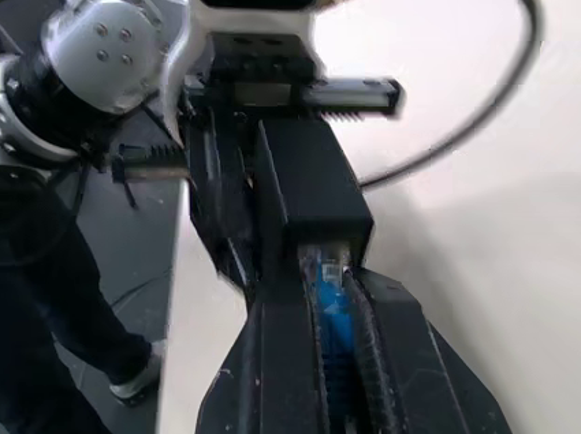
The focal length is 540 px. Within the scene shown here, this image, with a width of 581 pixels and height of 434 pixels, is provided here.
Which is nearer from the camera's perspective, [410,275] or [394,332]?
[394,332]

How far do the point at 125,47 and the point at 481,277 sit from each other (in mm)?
203

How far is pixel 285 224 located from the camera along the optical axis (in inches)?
4.06

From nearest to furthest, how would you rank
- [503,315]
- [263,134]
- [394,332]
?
[394,332] < [263,134] < [503,315]

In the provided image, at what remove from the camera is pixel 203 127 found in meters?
0.162

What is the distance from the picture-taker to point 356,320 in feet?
0.249

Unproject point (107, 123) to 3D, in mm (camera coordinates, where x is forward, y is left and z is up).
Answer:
(288, 98, 50)

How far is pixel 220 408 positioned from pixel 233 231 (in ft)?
0.215

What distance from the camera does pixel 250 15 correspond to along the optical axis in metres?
0.162

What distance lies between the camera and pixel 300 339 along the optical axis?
6.9cm

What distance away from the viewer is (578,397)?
0.689 ft

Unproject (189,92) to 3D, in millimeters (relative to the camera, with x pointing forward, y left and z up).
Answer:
(164, 31, 38)

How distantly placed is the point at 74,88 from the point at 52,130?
3.7cm

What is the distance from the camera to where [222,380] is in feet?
0.222

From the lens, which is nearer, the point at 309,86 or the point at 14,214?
the point at 309,86

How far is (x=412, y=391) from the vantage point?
2.43 inches

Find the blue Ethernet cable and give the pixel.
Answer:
(330, 306)
